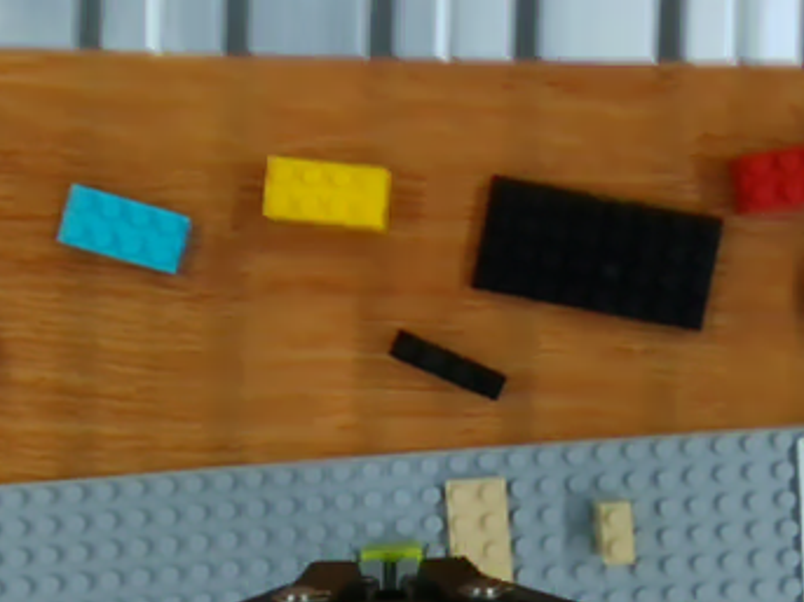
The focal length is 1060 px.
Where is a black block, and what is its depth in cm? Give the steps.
Pixel: (584, 251)
Endpoints: (483, 232), (711, 275)
Size in the image = √((711 - 483)² + (275 - 232)²) = 232 px
Physical size ≈ 6.2 cm
Depth = focal length · physical size / size in the image = 1060 · 6.2 / 232 = 28.3 cm
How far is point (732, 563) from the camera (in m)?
0.292
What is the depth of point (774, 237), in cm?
28.9
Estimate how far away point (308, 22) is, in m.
0.286
